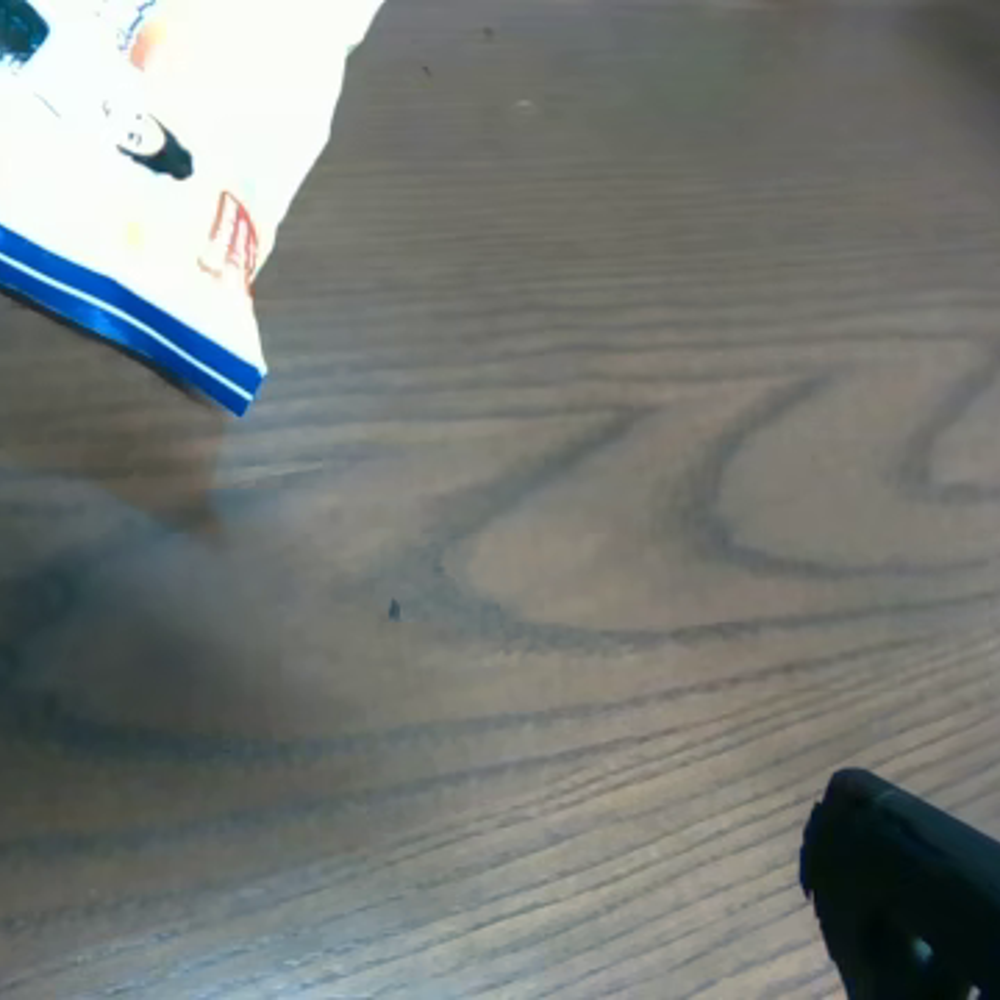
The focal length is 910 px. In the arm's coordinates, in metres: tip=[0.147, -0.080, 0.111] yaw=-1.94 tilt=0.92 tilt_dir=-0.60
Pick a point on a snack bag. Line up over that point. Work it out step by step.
Snack bag: pixel (93, 151)
Going straight down, the gripper lands at: (212, 871)
Gap right in the image ≈ -0.045 m
Gap up in the image ≈ 0.136 m
Image right, in the arm's axes = (cos(yaw), sin(yaw)) = (cos(-1.94), sin(-1.94)) = (-0.361, -0.933)
Image up, in the arm's axes = (-sin(yaw), cos(yaw)) = (0.933, -0.361)
Move = gap right * image right + gap up * image up = -0.045 * (-0.361, -0.933) + 0.136 * (0.933, -0.361) = (0.143, -0.007) m
New position = tip + move = (0.147, -0.080) + (0.143, -0.007) = (0.290, -0.087) m
Length of the move = sqrt(0.143^2 + (-0.007)^2) = 0.143 m
Already lined up (within 0.02 m)? 0.143 >= 0.02, so no
